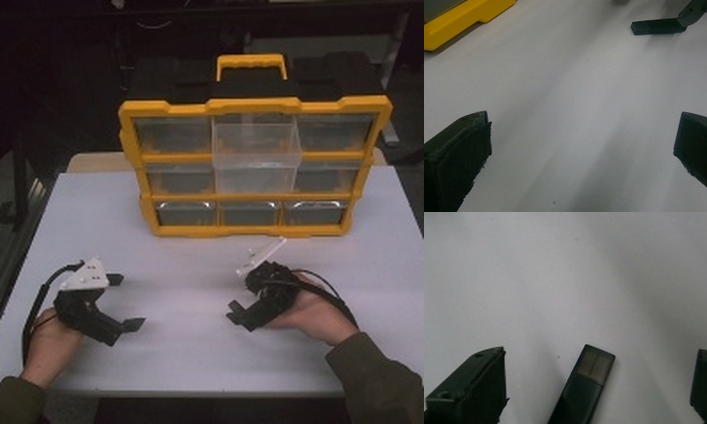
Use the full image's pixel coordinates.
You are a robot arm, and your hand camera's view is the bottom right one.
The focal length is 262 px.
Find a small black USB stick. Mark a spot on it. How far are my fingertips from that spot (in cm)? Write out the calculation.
Where the fingertips would meet: pixel (593, 363), depth: about 11.2 cm
Small black USB stick: pixel (571, 416), depth: about 11.2 cm
Ahead = object depth - fingertip depth = 11.2 - 11.2 = 0.0 cm
Right of the fingertips: about -0.9 cm
Down from the fingertips: about 2.3 cm
Total distance = sqrt(ahead^2 + right^2 + down^2) = sqrt(0.0^2 + (-0.9)^2 + 2.3^2) = 2.5 cm
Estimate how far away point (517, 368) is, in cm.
13.0
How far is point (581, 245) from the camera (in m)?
0.152
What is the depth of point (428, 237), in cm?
16.3
